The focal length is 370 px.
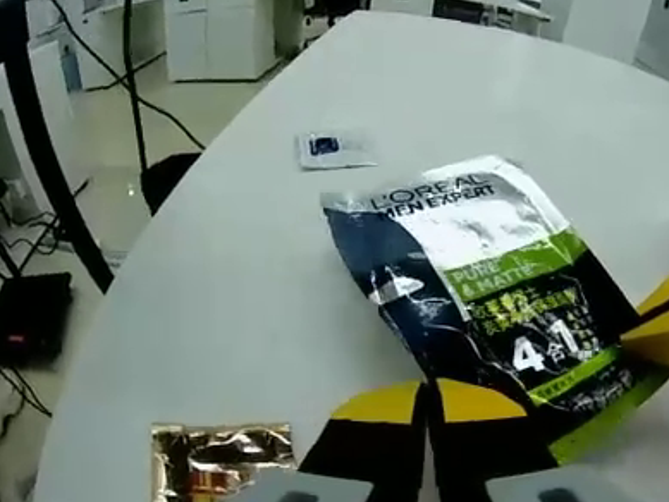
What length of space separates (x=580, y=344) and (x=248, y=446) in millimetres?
140

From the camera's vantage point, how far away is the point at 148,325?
170 millimetres

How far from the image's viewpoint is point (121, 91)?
2.433m

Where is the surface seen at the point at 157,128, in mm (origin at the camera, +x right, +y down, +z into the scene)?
(-1110, -685, 1925)

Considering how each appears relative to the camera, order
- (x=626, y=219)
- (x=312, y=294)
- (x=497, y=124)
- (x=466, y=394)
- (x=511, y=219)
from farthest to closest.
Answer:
(x=497, y=124), (x=626, y=219), (x=312, y=294), (x=511, y=219), (x=466, y=394)

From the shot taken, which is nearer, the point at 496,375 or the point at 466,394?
the point at 466,394

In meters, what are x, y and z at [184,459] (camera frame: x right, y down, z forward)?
(-0.067, 0.086, 0.124)

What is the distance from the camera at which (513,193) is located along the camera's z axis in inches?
6.77

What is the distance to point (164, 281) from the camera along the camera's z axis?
19.1cm

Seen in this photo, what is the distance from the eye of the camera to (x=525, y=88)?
1.378 ft

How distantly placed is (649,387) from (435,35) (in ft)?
2.440

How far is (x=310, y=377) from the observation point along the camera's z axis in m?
0.153

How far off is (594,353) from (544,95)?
1.421 ft

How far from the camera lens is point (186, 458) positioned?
12.4cm

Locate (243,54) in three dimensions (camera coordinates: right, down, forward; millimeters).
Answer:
(-694, -1298, 2183)

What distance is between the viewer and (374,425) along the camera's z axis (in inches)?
3.10

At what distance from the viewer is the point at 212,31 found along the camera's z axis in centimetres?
207.8

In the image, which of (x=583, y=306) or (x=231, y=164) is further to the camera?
(x=231, y=164)

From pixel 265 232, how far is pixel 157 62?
3639 millimetres

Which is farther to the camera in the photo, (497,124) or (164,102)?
(164,102)

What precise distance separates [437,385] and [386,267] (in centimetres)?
6.7

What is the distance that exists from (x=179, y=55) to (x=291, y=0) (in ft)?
3.132

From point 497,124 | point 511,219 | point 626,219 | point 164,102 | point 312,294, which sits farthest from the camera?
point 164,102
